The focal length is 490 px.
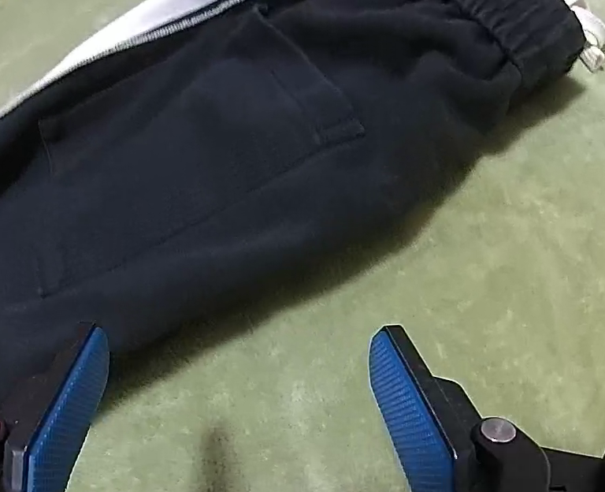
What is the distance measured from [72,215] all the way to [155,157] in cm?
5.0

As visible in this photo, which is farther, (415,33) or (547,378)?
(415,33)

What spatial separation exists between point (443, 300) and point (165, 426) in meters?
0.118

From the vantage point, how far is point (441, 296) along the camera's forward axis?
0.180 meters

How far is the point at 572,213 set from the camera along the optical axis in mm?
182

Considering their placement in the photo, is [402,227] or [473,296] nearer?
[473,296]

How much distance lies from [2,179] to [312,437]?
0.220 m

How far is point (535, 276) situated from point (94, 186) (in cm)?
20.2

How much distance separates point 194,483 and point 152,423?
0.032 meters

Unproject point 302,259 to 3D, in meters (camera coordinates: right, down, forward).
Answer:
(0.000, 0.005, 0.188)

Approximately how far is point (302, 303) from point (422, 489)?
0.119 m

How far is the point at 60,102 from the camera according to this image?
0.797ft

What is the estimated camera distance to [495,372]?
0.157 meters

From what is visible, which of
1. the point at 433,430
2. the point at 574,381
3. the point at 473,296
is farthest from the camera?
the point at 473,296

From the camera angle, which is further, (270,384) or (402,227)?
(402,227)

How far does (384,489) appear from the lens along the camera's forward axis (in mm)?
144

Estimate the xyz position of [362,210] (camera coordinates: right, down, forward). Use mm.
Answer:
(24, -13, 188)

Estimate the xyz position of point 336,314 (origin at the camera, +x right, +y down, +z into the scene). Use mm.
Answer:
(14, 26, 188)

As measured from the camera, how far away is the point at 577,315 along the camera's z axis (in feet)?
0.520

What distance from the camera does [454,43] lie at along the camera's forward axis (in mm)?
205

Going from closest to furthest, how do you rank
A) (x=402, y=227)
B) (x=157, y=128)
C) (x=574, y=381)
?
(x=574, y=381) < (x=402, y=227) < (x=157, y=128)

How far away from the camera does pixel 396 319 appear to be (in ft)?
0.589

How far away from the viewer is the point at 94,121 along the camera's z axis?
0.241 meters
